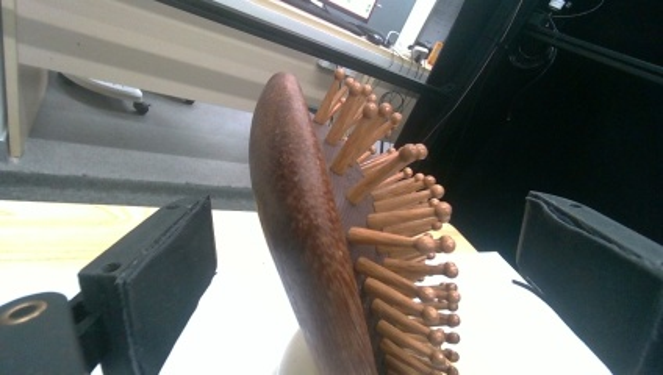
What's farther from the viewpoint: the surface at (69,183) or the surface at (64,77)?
The surface at (64,77) is more distant.
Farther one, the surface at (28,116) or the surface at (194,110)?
That's the surface at (194,110).
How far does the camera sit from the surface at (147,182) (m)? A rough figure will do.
Around 1.3m.
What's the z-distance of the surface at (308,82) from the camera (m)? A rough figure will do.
1.4m from the camera.
